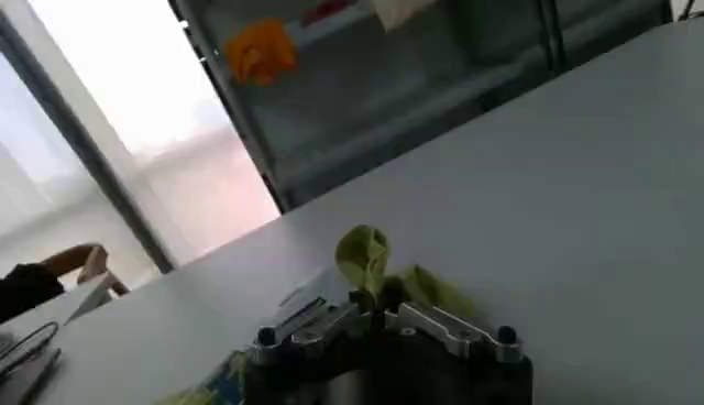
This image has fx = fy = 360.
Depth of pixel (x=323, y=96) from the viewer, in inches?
About 56.4 in from the camera.
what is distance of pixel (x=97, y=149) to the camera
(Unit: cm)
Roughly 153.8 cm from the viewpoint.
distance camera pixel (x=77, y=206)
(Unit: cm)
It's about 160.1 cm away.
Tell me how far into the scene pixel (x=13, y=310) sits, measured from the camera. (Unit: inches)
Its depth is about 52.8 in.
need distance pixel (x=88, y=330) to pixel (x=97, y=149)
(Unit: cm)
Close to 132.0 cm.
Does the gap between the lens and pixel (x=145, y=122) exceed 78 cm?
yes
